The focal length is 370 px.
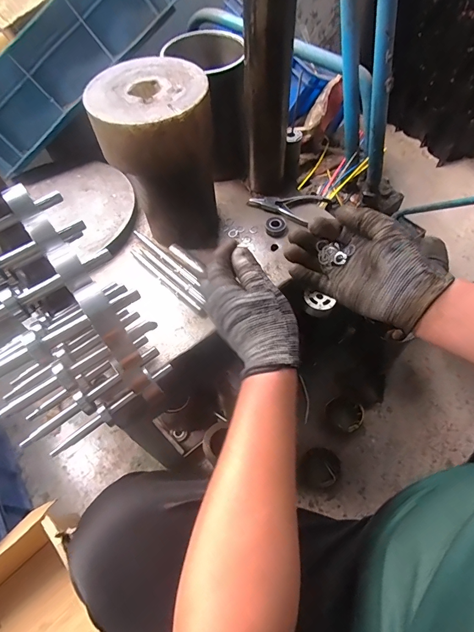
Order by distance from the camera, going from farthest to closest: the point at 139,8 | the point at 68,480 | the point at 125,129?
the point at 68,480
the point at 139,8
the point at 125,129

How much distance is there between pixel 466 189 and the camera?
4.149 feet

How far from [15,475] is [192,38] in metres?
0.92

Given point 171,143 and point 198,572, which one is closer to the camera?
point 198,572

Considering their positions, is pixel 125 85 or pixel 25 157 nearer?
pixel 125 85

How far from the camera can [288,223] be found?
609 millimetres

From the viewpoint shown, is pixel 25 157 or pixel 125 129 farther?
pixel 25 157

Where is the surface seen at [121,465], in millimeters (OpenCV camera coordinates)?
(-264, 341, 848)

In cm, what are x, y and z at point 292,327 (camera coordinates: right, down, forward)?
(5.5, 1.2, 36.8)

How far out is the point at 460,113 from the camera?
1238mm

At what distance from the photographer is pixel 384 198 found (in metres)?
0.77

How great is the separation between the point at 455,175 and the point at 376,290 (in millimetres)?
1176

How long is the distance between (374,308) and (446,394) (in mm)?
638

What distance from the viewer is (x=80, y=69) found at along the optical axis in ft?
2.03

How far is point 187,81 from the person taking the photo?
44.4 cm

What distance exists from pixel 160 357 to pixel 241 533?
25.2 cm

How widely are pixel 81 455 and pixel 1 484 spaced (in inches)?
6.26

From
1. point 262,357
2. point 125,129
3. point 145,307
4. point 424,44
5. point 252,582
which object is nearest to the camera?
point 252,582

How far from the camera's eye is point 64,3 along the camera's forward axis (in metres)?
0.57

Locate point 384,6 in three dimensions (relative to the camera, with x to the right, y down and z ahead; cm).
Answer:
(19.6, -41.2, 49.4)

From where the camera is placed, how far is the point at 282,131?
580 millimetres

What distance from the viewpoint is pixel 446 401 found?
87.9 cm
